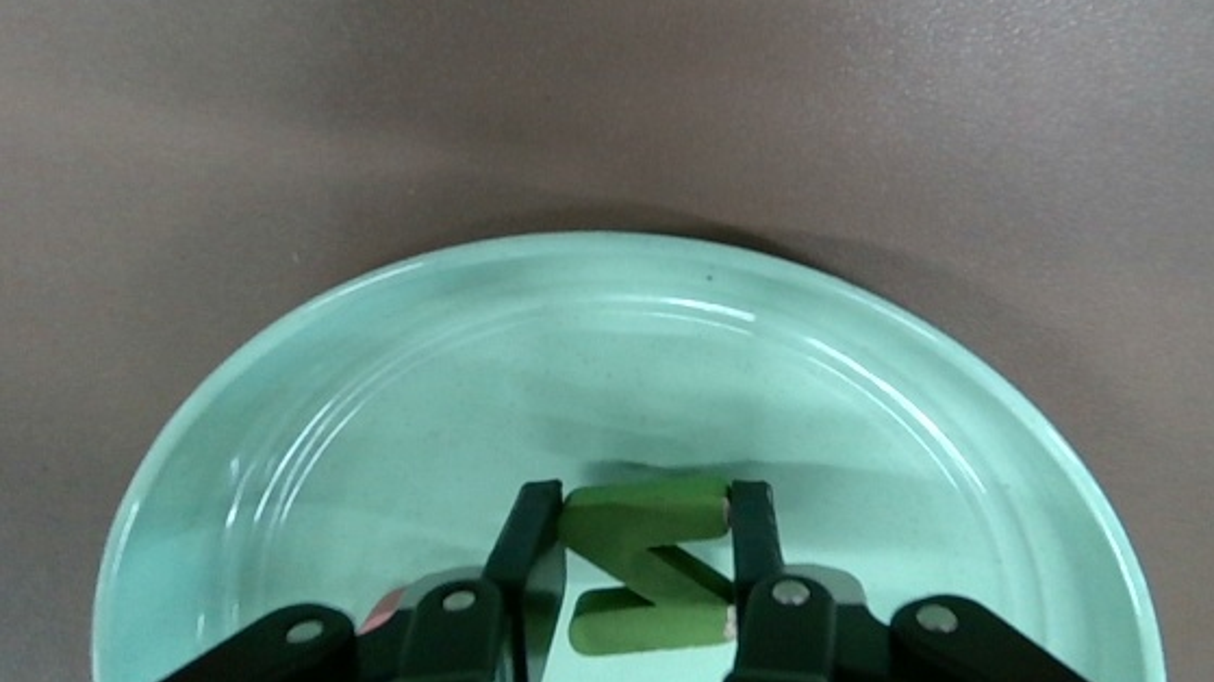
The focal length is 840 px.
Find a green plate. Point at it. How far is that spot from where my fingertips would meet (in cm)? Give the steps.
Where the fingertips would meet: pixel (644, 526), depth ≈ 16.4 cm
Green plate: pixel (350, 461), depth ≈ 16.5 cm
Ahead = object depth - fingertip depth = 16.5 - 16.4 = 0.1 cm
Right of the fingertips ≈ -5.8 cm
Down from the fingertips ≈ -1.2 cm
Total distance = sqrt(ahead^2 + right^2 + down^2) = sqrt(0.1^2 + (-5.8)^2 + (-1.2)^2) = 5.9 cm
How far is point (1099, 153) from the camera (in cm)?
14.9
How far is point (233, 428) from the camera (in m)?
0.148
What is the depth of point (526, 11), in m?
0.148
